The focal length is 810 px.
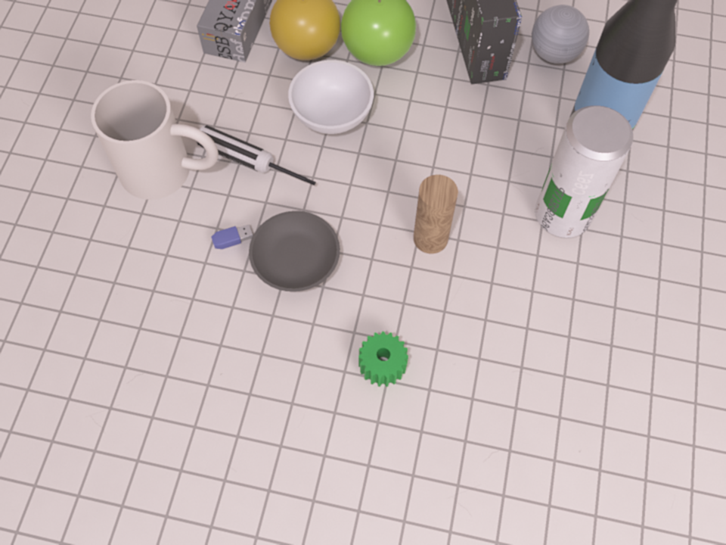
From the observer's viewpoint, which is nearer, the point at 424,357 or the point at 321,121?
the point at 424,357

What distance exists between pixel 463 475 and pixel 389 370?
10.3cm

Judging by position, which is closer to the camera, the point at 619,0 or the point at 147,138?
the point at 147,138

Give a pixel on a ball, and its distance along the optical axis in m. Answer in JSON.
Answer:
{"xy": [560, 33], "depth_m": 0.793}

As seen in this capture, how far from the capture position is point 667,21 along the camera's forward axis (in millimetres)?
640

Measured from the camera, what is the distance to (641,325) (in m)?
0.713

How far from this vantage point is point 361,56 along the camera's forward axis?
804mm

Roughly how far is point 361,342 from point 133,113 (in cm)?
29.8

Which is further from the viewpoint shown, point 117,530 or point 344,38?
point 344,38

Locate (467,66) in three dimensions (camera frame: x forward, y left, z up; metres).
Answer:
(0.828, -0.106, 0.209)

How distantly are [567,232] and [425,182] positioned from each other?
150 millimetres

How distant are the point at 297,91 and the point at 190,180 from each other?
136 mm

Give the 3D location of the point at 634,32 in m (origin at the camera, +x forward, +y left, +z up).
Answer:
(0.648, -0.216, 0.190)

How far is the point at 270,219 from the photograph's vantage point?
739mm

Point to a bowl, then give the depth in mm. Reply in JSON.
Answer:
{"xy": [330, 96], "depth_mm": 815}

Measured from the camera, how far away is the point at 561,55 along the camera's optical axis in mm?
807

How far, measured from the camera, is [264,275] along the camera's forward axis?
718 millimetres

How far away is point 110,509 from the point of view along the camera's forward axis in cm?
64.2

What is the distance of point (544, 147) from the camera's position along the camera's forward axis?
794 mm
